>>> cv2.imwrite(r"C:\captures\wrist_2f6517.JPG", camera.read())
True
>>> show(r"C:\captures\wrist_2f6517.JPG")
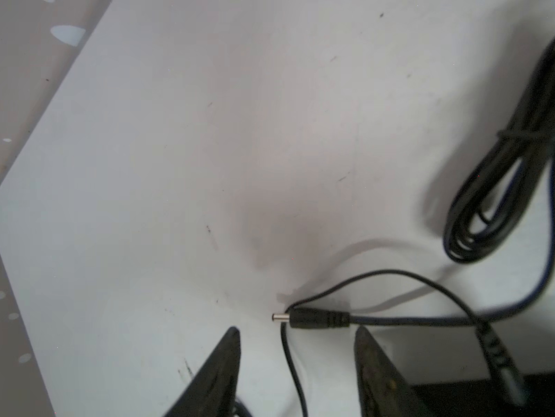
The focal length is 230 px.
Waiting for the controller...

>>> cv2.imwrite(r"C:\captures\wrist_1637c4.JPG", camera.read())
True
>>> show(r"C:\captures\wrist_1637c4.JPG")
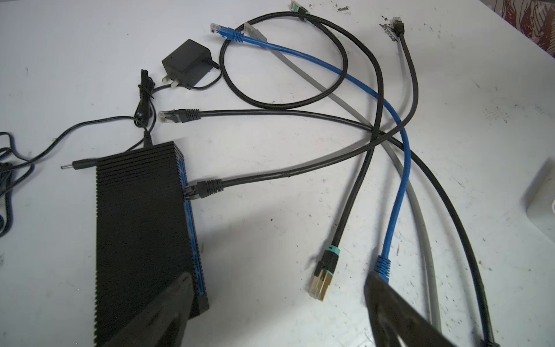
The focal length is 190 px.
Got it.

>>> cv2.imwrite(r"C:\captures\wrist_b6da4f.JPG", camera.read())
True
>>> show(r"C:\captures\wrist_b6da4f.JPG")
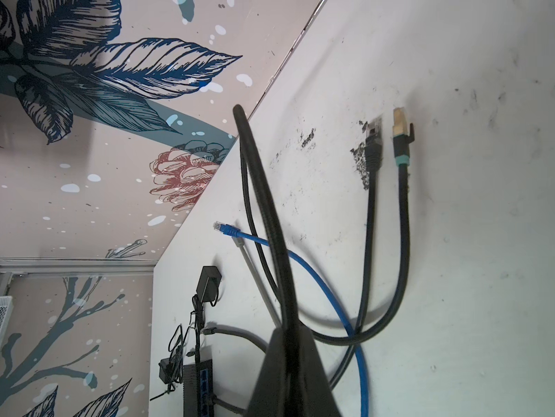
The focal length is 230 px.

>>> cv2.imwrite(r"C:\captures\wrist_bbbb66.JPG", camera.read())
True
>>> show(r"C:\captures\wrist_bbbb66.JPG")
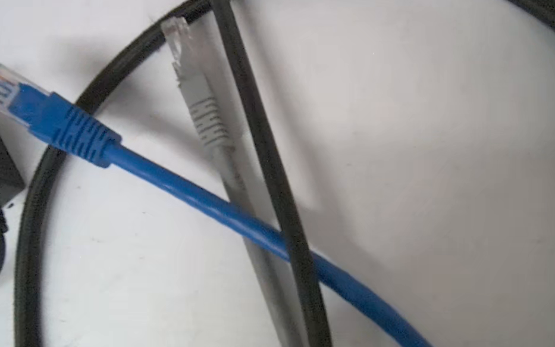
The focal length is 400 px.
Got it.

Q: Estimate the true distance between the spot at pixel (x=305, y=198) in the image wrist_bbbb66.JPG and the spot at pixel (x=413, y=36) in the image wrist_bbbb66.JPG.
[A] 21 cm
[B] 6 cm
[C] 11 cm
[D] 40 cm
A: B
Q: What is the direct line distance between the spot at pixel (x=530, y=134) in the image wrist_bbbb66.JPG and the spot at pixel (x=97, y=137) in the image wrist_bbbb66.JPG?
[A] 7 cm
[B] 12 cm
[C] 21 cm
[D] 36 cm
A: B
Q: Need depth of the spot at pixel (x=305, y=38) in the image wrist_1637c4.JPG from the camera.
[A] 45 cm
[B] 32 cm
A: B
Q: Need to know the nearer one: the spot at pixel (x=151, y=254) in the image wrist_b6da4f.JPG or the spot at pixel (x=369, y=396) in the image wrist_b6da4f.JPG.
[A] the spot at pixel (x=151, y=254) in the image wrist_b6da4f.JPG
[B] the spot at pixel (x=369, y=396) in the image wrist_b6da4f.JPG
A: B
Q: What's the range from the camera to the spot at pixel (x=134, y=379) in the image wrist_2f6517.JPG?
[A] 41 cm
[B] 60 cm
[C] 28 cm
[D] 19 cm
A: D
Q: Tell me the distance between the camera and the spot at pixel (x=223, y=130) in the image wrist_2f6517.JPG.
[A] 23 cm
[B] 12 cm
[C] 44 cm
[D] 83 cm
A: B
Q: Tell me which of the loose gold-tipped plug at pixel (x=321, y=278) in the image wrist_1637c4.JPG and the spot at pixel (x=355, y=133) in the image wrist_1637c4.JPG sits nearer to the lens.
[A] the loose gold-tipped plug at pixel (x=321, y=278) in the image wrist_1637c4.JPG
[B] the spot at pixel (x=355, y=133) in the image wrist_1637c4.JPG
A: A
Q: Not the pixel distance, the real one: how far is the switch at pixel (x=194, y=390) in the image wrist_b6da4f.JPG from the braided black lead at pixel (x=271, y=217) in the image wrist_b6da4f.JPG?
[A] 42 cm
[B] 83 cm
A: A
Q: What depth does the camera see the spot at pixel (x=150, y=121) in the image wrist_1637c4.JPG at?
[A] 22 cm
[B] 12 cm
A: A
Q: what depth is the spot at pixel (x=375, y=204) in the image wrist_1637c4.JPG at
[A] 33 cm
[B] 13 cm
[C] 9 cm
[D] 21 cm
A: D
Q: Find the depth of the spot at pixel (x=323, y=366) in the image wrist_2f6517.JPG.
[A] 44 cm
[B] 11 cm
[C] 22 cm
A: B
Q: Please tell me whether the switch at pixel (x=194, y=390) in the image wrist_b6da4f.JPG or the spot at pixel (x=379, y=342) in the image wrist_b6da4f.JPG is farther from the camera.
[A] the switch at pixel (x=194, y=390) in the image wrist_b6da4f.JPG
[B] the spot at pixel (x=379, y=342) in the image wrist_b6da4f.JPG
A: A
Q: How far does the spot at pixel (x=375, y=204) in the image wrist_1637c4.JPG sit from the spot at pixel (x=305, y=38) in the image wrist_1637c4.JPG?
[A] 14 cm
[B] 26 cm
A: B
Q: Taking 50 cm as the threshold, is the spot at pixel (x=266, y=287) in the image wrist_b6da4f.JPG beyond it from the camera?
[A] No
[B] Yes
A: A
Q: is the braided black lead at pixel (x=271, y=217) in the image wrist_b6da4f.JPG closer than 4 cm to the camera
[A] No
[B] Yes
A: A
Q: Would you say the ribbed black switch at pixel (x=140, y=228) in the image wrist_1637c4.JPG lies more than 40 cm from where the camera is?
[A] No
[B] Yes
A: A
